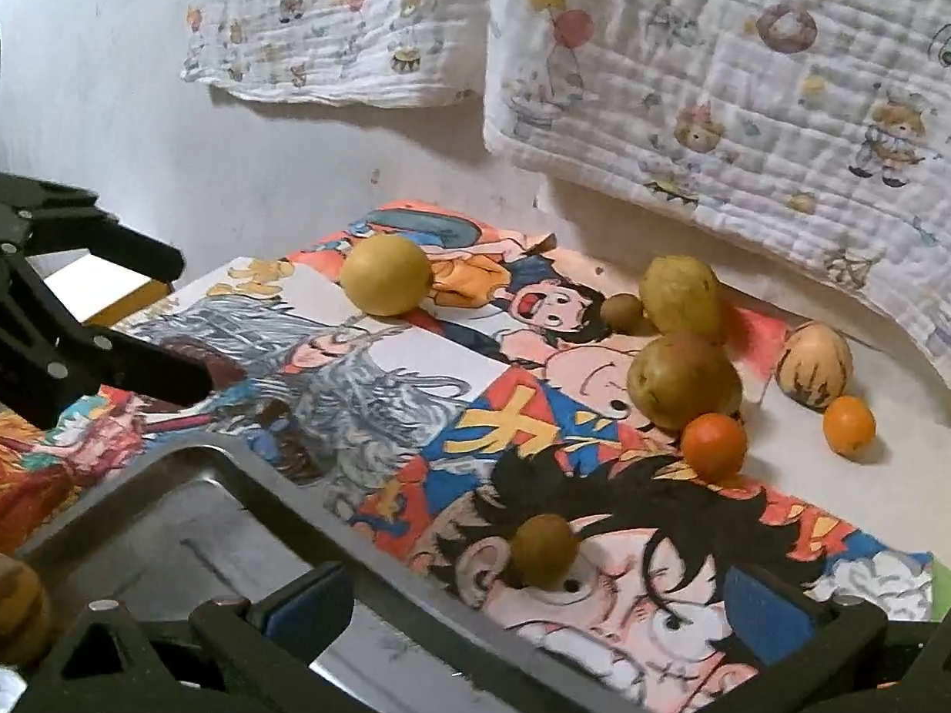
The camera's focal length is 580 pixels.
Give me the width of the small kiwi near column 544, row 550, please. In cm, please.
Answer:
About 3 cm.
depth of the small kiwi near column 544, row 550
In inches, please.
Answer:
Estimated at 9 in.
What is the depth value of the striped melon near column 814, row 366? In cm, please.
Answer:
The depth is 33 cm.
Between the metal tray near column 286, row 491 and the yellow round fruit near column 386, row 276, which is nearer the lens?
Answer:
The metal tray sits closer.
